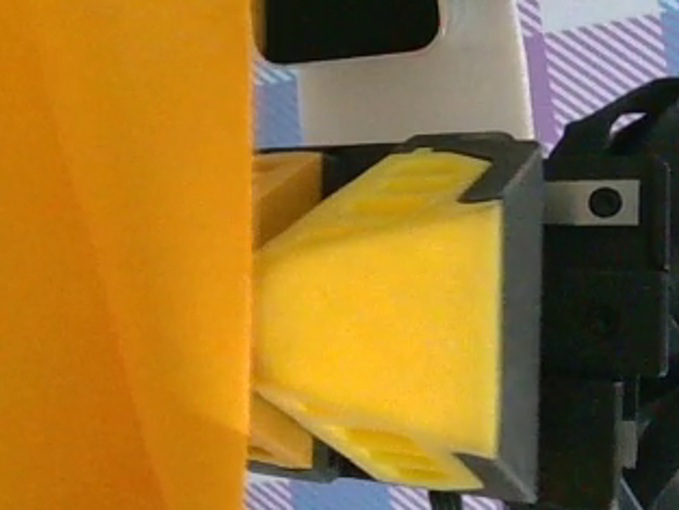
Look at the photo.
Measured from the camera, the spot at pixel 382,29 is 18.1 cm away.
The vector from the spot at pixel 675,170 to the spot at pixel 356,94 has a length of 8.9 cm.
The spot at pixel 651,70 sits 68.9 cm from the camera.
